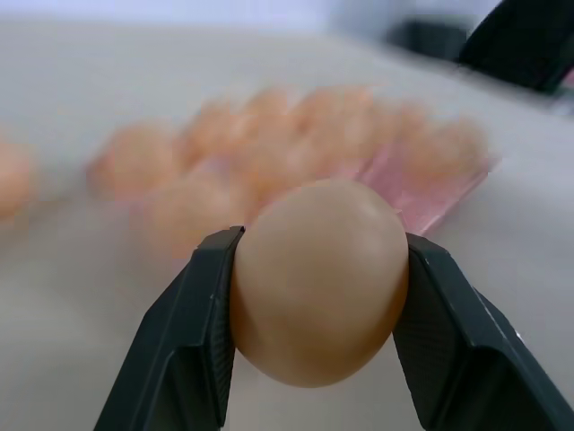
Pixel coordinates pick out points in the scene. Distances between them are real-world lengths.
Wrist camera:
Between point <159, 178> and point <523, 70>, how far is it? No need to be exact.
101 cm
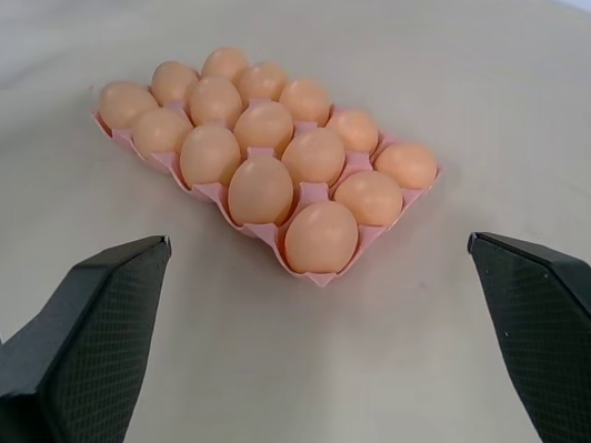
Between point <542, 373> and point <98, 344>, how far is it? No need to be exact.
7 cm
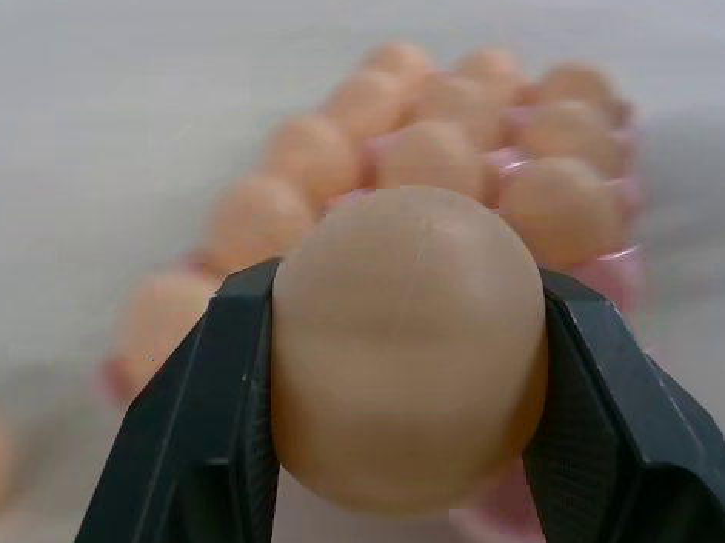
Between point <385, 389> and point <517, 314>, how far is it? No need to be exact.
2 cm
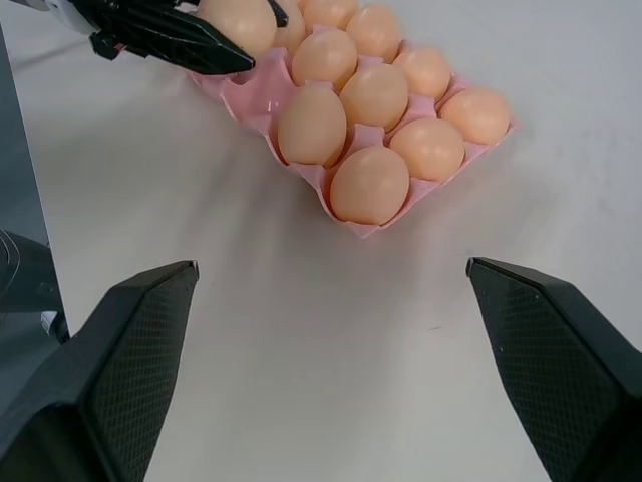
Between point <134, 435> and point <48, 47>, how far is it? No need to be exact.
38 cm
